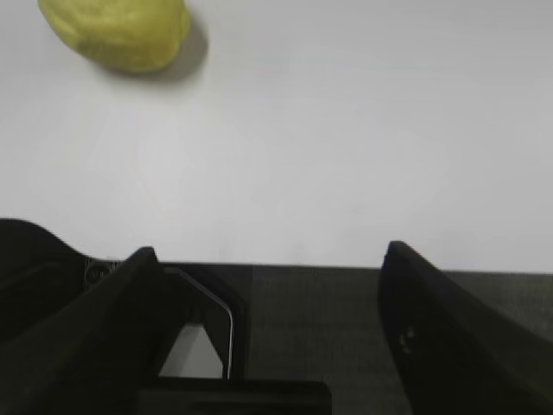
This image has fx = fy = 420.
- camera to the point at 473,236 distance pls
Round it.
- 27 cm.
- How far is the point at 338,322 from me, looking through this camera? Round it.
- Somewhere near 104 cm.
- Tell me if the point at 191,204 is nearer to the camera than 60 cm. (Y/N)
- Y
